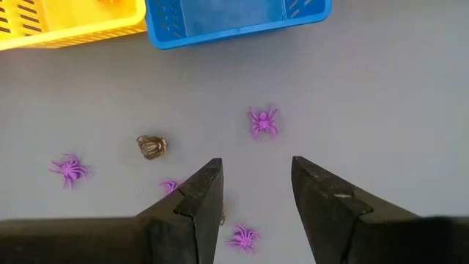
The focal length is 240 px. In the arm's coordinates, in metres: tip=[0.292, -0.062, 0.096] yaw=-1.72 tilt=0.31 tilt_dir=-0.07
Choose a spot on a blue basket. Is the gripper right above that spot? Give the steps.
Blue basket: pixel (186, 22)
Spot straight below the gripper: (248, 146)
Error right in the image ~ -0.052 m
Error up in the image ~ 0.104 m
Image right, in the arm's axes = (cos(yaw), sin(yaw)) = (cos(-1.72), sin(-1.72)) = (-0.149, -0.989)
Image up, in the arm's axes = (-sin(yaw), cos(yaw)) = (0.989, -0.149)
Move = error right * image right + error up * image up = -0.052 * (-0.149, -0.989) + 0.104 * (0.989, -0.149) = (0.111, 0.036) m
Target = tip + move = (0.292, -0.062) + (0.111, 0.036) = (0.403, -0.026) m
Length of the move = sqrt(0.111**2 + 0.036**2) = 0.117 m
Lined up (within 0.02 m)? 0.117 >= 0.02, so no
